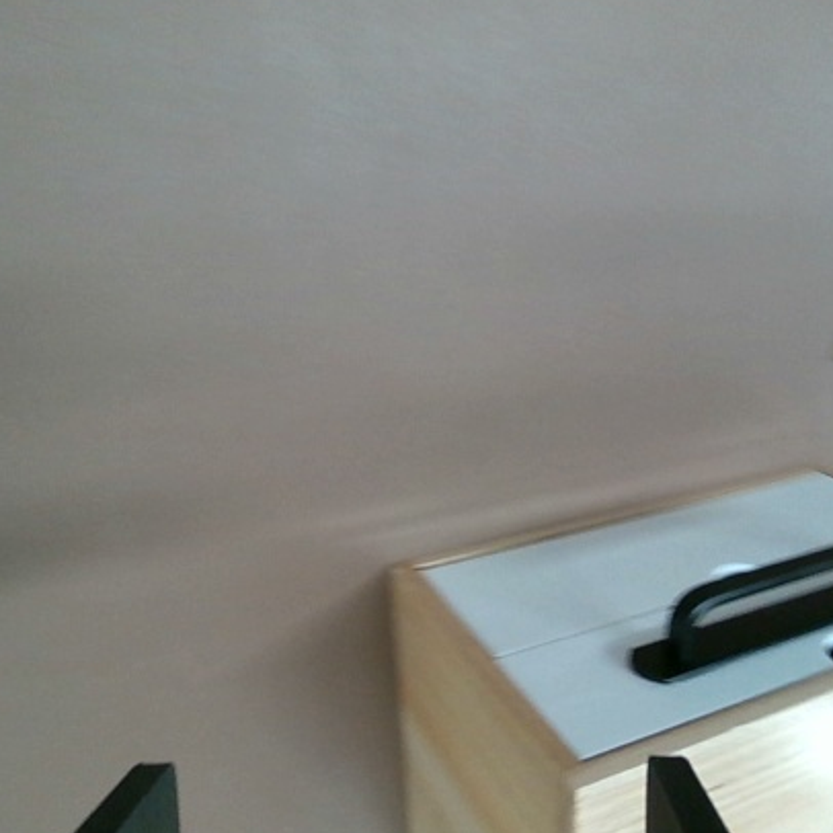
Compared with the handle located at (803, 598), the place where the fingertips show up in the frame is lower.
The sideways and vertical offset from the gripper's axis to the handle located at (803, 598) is 0.184 m right and 0.023 m down.
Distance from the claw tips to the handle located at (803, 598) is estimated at 0.308 m.
